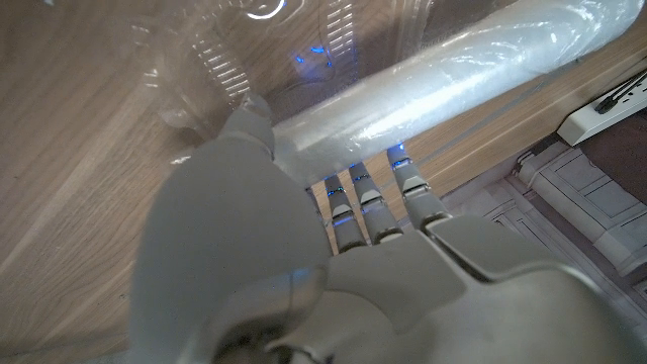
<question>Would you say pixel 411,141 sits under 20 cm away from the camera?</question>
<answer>nope</answer>
